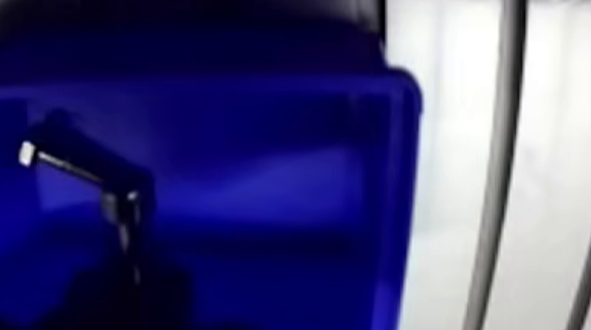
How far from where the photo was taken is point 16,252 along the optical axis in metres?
0.22

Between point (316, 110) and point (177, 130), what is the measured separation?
0.05 m

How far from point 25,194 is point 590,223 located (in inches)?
9.15

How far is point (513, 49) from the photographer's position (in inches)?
7.83

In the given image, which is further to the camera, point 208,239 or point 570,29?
point 208,239

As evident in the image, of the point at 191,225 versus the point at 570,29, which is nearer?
the point at 570,29

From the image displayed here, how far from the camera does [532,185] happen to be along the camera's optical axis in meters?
0.21

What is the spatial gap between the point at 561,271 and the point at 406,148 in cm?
13.5

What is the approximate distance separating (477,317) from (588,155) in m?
0.09

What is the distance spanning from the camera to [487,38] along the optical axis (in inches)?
7.59

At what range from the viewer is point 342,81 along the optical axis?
130 millimetres

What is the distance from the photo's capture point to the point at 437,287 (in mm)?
234

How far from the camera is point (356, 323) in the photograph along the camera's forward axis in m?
0.20

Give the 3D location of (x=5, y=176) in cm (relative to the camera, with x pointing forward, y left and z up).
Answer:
(21.3, 11.5, -0.3)

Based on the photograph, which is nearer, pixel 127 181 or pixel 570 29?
pixel 127 181

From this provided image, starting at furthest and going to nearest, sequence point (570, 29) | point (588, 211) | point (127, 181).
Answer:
point (588, 211) > point (570, 29) > point (127, 181)

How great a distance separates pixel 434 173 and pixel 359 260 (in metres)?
0.04

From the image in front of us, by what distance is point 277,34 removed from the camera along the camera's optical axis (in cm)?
17.6

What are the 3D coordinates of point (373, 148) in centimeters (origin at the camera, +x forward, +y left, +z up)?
(19.8, -2.6, 0.6)

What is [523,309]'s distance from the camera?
0.23 m

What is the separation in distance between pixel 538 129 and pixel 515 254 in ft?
0.18

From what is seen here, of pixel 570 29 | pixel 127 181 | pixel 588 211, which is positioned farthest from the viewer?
pixel 588 211

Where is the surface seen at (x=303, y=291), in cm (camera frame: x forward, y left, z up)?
(21.1, -0.3, -4.6)
